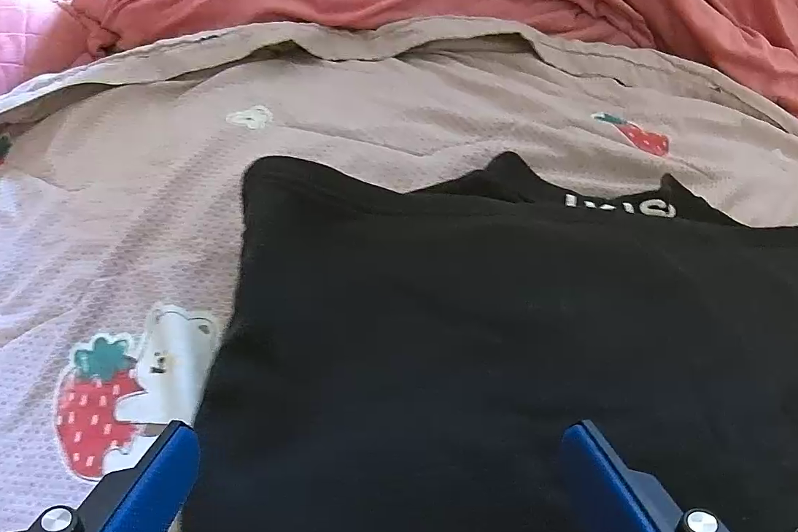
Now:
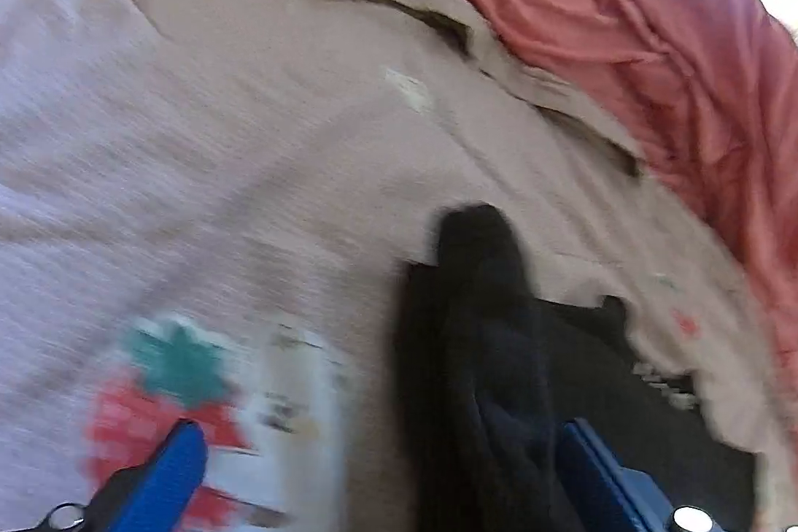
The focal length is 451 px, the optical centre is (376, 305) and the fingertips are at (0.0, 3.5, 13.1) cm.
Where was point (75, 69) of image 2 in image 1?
[22, 239]
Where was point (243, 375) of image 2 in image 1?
[139, 350]
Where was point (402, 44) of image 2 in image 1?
[243, 89]
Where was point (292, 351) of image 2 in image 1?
[160, 321]
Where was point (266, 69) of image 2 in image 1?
[136, 170]
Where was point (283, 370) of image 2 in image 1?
[159, 336]
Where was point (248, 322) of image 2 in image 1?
[137, 319]
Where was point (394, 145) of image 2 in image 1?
[237, 163]
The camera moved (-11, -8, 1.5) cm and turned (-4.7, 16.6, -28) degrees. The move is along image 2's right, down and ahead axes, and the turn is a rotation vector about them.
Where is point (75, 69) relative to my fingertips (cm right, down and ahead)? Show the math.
Same point in image 1: (22, 239)
Lens distortion: too large to triangulate
Depth by eye: about 13.1 cm
Right of the camera: about -12.0 cm
Down from the camera: about -9.4 cm
From the fingertips = (right, down, depth) - fingertips = (-12.0, -9.4, 13.1) - (0.0, 3.5, 13.1) = (-12.0, -12.9, 0.0) cm
Is that point where the fingertips would close? no
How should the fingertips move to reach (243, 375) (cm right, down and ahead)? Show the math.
Same point in image 1: (139, 350)
Lens distortion: too large to triangulate
Depth by eye: about 13.1 cm
Right of the camera: about -4.0 cm
Down from the camera: about 2.1 cm
From the fingertips = (right, down, depth) - fingertips = (-4.0, 2.1, 13.1) - (0.0, 3.5, 13.1) = (-4.0, -1.4, 0.0) cm
Is that point where the fingertips would close? maybe
